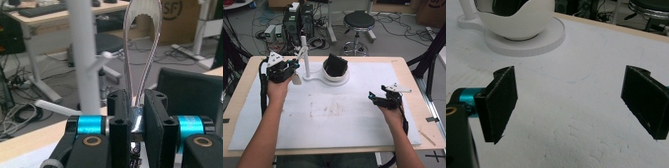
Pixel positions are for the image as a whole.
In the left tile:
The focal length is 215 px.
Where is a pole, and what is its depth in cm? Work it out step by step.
Location: (84, 47)
Edge pixels: (73, 52), (95, 50)
Size in pixels = √((95 − 73)² + (52 − 50)²) = 22 px
Real size ≈ 2.0 cm
Distance from the camera = focal length × real size ÷ size in pixels = 215 × 2.0 ÷ 22 = 19.5 cm
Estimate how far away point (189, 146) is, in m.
0.07
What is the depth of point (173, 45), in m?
2.82
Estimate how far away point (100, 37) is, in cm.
128.5
